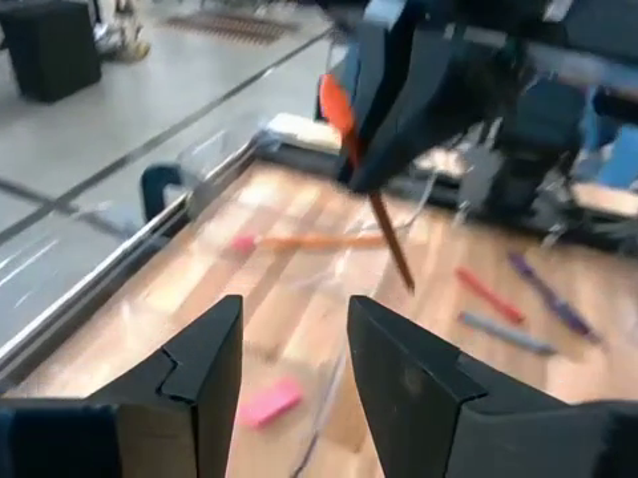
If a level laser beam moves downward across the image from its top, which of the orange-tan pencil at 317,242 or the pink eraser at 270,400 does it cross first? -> the orange-tan pencil
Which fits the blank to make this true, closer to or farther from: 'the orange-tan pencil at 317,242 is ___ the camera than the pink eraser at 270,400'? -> farther from
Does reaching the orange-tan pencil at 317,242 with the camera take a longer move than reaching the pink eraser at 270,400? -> yes
